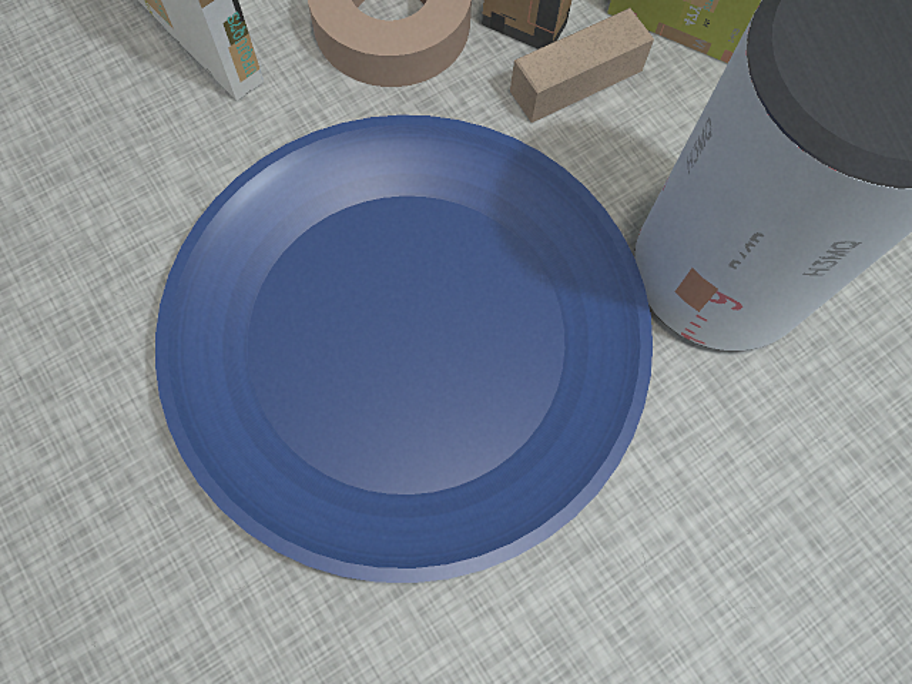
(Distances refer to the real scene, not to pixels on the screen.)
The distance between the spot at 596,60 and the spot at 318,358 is 6.1 inches.
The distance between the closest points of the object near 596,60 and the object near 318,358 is 0.7 inches.
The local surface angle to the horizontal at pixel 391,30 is 0°.
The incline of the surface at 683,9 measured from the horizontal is 90°.
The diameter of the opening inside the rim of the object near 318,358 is 6.3 inches.
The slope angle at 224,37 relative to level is 90°.
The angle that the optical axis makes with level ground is 71°.
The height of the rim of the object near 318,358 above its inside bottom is 0.4 inches.
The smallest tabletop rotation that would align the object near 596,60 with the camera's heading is 57°.
